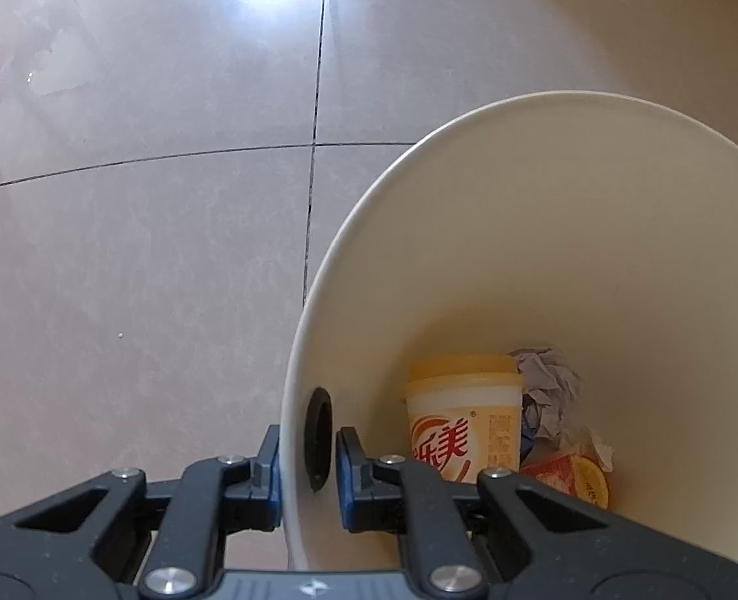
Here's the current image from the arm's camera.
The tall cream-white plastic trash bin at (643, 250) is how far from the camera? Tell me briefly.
I'd estimate 202 mm.
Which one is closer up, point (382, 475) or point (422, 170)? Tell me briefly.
Point (382, 475) is closer.
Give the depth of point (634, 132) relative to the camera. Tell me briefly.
Point (634, 132) sits about 160 mm away.
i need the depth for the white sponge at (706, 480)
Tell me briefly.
The camera can't see the white sponge from here.
